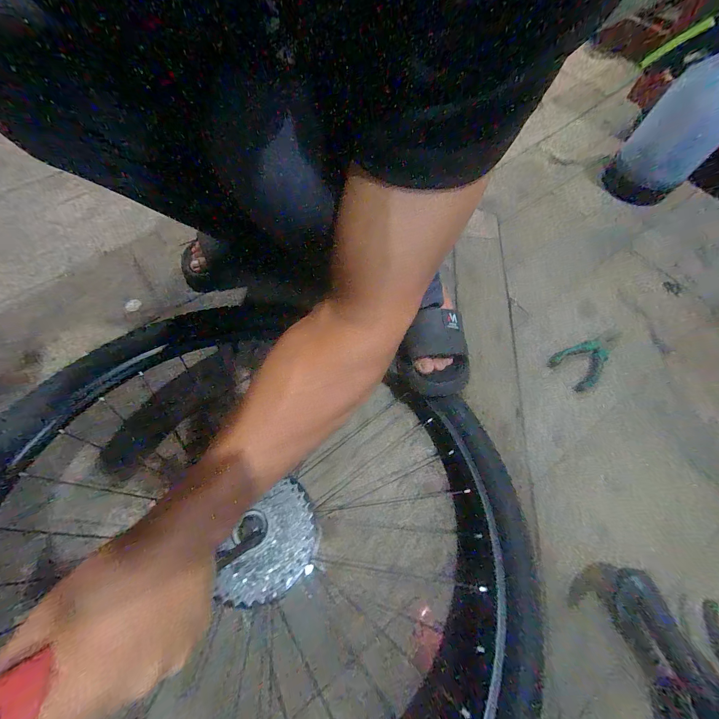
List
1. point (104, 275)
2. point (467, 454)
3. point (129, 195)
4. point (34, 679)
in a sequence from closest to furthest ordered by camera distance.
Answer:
point (34, 679) < point (129, 195) < point (467, 454) < point (104, 275)

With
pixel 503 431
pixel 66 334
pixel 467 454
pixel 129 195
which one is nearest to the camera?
pixel 129 195

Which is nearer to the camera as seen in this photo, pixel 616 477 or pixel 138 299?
pixel 616 477

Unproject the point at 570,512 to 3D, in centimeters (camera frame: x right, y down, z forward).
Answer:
(30.8, 22.4, 44.4)

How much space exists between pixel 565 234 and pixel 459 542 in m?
0.644

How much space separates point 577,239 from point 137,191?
779 millimetres

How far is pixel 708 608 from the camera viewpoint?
1.255 feet

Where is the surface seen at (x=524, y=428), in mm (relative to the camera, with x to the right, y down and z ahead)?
(266, 112, 493)

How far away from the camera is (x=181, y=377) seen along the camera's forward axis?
48.0 cm

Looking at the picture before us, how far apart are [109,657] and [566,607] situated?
0.491 meters

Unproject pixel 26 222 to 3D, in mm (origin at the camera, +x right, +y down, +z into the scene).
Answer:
(-690, -283, 637)

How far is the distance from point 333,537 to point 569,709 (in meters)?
0.329

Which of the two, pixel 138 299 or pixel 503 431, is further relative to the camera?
pixel 138 299

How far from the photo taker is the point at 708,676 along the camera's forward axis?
35.1cm

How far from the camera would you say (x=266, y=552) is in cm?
30.4

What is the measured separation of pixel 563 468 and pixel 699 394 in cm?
32.3

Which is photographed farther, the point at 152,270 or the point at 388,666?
the point at 152,270

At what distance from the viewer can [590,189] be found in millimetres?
678

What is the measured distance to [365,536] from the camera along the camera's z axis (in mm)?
431

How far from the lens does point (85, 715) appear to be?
0.142 metres

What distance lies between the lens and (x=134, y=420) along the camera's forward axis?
0.436 meters

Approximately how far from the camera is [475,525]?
16.23 inches

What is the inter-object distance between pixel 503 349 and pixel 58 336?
0.782 m
